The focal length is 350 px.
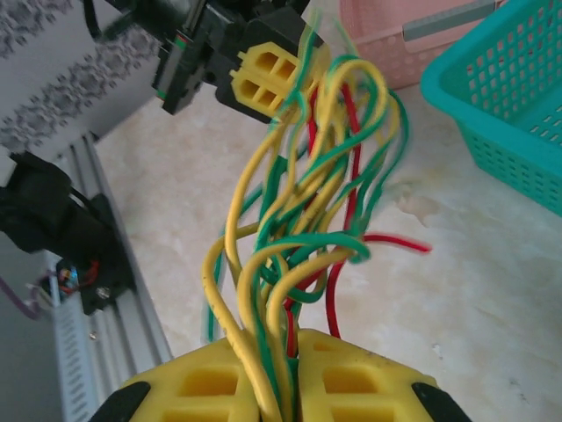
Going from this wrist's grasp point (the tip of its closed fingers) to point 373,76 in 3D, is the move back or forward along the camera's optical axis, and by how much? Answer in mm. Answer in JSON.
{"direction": "forward", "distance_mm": 20}

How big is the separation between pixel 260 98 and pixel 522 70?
252mm

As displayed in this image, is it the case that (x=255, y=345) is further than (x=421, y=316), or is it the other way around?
(x=421, y=316)

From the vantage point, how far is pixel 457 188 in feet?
1.044

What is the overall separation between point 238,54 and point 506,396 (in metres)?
0.272

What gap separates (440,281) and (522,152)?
0.122 meters

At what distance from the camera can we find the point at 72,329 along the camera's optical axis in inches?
16.38

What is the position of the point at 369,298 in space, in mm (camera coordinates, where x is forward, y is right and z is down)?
(298, 76, 72)

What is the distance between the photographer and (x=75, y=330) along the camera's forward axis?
1.355 ft

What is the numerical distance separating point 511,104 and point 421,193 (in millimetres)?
111

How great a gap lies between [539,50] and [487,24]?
6.7 cm

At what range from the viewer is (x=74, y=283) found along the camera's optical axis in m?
0.448

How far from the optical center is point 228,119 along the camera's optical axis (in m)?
0.515

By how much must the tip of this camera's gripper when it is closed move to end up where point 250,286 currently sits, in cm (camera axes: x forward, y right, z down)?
(-1.5, -0.8, -1.9)

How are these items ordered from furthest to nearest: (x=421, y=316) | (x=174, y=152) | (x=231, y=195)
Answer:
(x=174, y=152)
(x=231, y=195)
(x=421, y=316)

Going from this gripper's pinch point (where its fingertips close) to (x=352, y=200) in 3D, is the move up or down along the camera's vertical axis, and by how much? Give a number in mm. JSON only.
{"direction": "up", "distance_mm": 40}

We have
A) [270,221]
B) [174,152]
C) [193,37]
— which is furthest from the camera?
[174,152]

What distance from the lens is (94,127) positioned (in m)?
0.681

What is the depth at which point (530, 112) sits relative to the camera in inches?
12.65

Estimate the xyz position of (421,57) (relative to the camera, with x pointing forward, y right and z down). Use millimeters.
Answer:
(368, 150, -169)

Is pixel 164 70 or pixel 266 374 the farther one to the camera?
pixel 164 70

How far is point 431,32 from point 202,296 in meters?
0.353

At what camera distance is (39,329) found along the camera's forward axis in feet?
1.441

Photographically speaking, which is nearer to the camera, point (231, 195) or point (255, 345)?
point (255, 345)

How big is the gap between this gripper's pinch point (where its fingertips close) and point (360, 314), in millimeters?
216

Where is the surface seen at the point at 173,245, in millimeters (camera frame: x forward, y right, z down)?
(422, -132, 38)

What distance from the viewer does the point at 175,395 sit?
62mm
